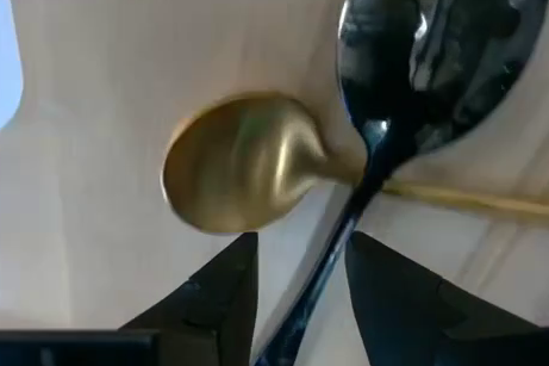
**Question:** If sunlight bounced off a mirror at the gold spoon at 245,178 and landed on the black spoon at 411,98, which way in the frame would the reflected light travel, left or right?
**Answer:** Right

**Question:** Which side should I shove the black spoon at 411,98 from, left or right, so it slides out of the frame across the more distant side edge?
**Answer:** Right

